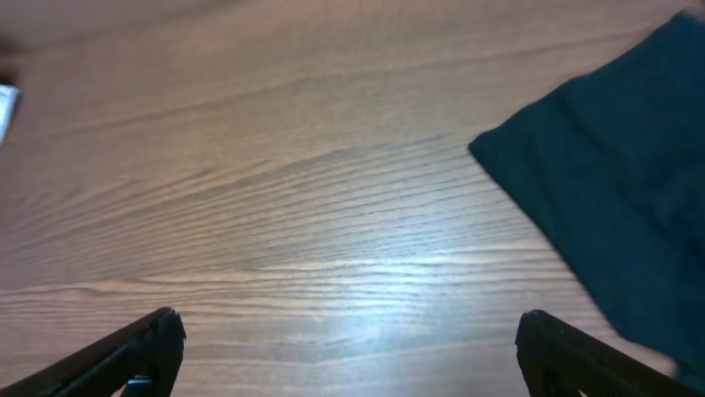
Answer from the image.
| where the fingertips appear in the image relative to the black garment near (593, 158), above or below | Below |
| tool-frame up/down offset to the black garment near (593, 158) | Down: 3.2 cm |
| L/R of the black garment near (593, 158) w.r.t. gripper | Right |
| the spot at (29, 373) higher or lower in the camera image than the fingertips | Lower |
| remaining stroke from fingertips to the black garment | 24.2 cm |
